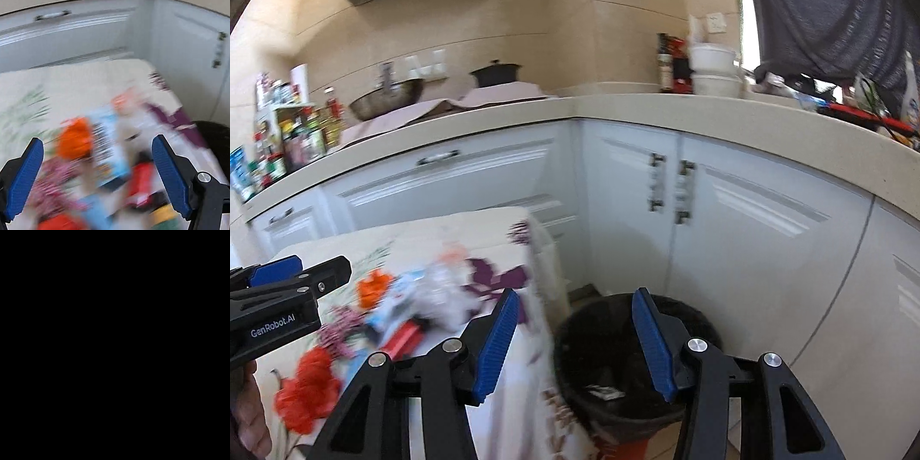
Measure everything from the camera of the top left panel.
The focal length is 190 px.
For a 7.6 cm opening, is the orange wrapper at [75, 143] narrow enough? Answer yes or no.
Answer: yes
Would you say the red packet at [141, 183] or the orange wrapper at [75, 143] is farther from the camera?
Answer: The orange wrapper is the farther one.
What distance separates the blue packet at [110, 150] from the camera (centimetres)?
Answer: That's 19.5 cm.
